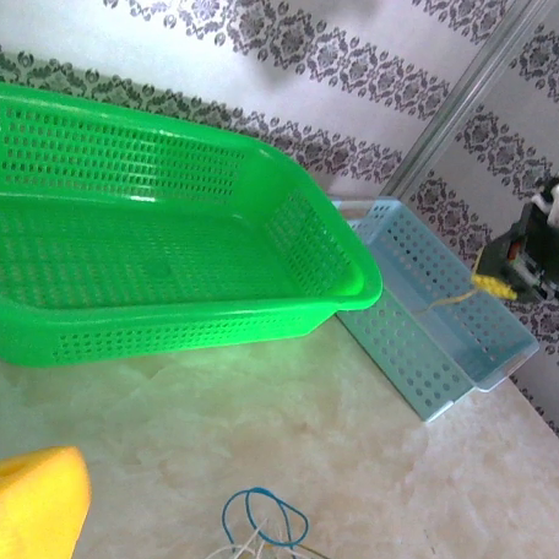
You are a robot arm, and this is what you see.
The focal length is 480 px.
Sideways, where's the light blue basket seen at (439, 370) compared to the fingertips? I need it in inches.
right by 4.6 inches

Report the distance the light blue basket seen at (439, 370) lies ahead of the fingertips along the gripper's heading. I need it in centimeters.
approx. 34.7 centimeters

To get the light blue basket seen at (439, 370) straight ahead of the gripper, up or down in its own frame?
down

